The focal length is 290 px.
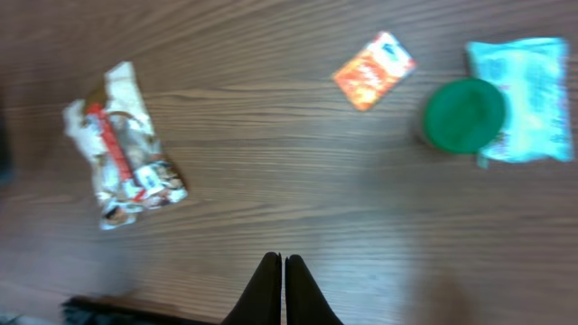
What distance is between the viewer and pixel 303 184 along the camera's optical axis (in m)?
0.39

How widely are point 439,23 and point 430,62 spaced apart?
4.2 centimetres

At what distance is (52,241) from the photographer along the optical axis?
55.4cm

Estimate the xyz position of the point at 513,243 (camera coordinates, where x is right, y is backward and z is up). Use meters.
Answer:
(0.255, -0.327, -0.093)

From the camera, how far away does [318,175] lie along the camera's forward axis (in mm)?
381

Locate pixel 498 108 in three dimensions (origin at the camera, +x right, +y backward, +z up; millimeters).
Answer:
(176, -241, 44)

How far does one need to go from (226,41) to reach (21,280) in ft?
2.14

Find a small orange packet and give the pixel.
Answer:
(375,69)

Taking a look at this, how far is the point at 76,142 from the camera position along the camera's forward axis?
496 millimetres

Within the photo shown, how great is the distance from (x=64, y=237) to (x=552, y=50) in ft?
2.48

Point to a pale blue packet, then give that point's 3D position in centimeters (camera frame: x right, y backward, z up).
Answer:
[526, 95], at (23.2, -28.0, 6.4)

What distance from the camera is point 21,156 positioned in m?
0.54

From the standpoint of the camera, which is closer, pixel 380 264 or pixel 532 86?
pixel 532 86

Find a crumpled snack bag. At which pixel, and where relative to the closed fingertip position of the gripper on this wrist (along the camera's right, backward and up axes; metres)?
(122,143), offset (-0.242, -0.336, 0.060)

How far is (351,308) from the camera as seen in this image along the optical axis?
1.297 feet

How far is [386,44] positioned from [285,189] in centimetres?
21.3

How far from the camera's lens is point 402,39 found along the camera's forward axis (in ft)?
1.08

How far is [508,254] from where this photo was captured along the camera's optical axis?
0.33 metres

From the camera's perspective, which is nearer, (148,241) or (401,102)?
(401,102)

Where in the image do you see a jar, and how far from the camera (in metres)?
[464, 114], 0.248 metres

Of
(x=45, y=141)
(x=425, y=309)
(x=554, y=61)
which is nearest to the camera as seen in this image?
(x=554, y=61)
